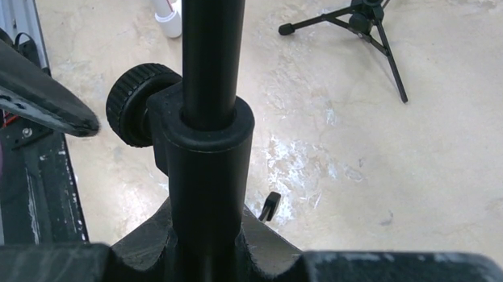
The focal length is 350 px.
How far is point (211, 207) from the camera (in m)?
0.076
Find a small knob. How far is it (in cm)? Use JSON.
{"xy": [148, 77], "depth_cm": 8.1}
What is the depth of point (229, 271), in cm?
8.9
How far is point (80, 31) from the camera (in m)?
0.603
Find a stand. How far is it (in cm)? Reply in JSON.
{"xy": [365, 9], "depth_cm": 41.3}
